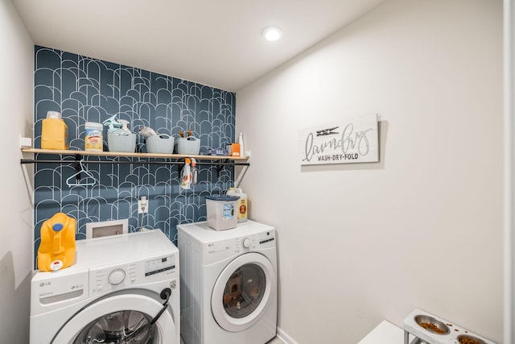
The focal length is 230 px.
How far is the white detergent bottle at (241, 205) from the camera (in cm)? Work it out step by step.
Edges: (232, 187), (246, 220)
Physical span ~ 36.2 cm
Span in the image = sqrt((246 - 232)**2 + (220 - 187)**2) = 36 px
Distance from the camera = focal length * physical span / span in the image = 230 * 36.2 / 36 = 231.3 cm
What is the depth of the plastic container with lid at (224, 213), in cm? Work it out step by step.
Edges: (222, 194), (222, 230)
Physical span ~ 31.6 cm
Span in the image = 230 - 194 = 36 px
Distance from the camera = focal length * physical span / span in the image = 230 * 31.6 / 36 = 201.9 cm
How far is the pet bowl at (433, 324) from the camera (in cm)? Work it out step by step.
Edges: (415, 316), (448, 333)
Physical span ~ 17.1 cm
Span in the image = sqrt((448 - 415)**2 + (333 - 316)**2) = 37 px
Distance from the camera = focal length * physical span / span in the image = 230 * 17.1 / 37 = 106.3 cm
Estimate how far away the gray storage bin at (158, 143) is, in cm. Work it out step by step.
Edges: (145, 143), (174, 143)
Physical span ~ 24.8 cm
Span in the image = 174 - 145 = 29 px
Distance from the camera = focal length * physical span / span in the image = 230 * 24.8 / 29 = 196.7 cm
